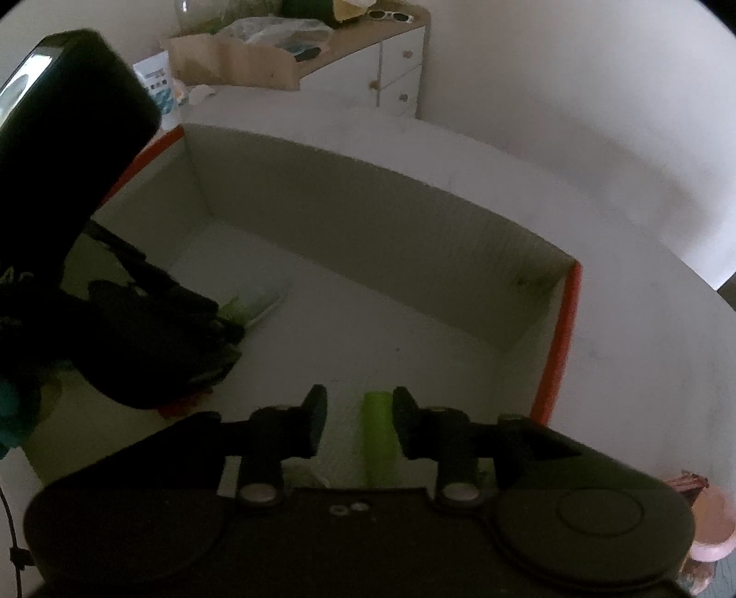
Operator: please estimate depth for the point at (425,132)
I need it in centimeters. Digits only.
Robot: 36.9
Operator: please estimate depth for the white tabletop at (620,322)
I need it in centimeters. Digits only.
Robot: 24.7
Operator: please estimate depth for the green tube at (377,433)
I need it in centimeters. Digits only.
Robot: 19.3
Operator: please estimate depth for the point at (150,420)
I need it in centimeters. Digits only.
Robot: 19.9
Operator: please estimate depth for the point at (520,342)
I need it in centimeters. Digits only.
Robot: 19.8
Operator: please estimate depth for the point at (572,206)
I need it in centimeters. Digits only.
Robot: 31.6
